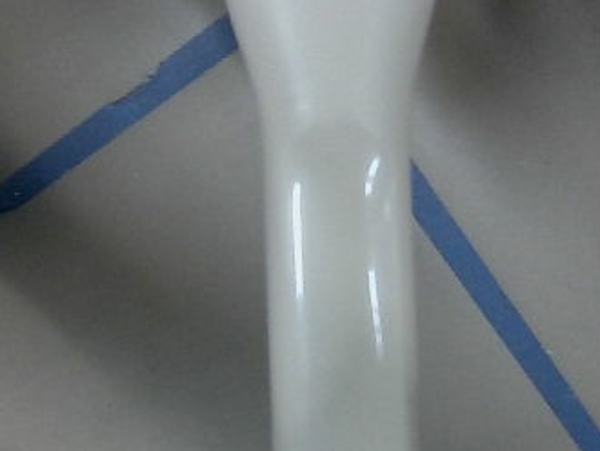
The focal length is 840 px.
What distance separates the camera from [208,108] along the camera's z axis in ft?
0.84

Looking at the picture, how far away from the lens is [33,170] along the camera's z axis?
0.28m

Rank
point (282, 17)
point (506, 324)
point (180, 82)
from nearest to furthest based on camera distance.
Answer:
point (282, 17), point (180, 82), point (506, 324)

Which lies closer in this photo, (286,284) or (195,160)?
(286,284)

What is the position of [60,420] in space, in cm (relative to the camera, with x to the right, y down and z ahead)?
(-9.6, 7.8, 33.2)

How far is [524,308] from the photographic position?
0.27 metres

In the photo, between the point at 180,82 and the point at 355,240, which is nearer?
the point at 355,240

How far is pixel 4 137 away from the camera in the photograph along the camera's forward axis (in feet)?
0.90

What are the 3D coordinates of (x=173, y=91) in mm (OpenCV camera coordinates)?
(-38, -40, 255)

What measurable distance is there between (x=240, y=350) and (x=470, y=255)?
0.290ft

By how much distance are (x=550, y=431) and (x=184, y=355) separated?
131mm

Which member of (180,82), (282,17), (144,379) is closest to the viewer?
(282,17)

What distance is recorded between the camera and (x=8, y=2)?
25.1 centimetres

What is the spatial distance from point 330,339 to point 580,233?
152 mm

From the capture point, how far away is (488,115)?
9.52 inches

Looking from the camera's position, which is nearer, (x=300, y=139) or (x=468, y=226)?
(x=300, y=139)

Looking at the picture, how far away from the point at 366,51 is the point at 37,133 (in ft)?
0.57

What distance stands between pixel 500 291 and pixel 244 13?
16.7 cm

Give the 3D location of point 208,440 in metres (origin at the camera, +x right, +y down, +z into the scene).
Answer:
(-0.036, 0.083, 0.322)

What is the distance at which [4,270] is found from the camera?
0.983ft

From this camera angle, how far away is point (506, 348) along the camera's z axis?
0.28 meters

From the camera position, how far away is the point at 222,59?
248 millimetres
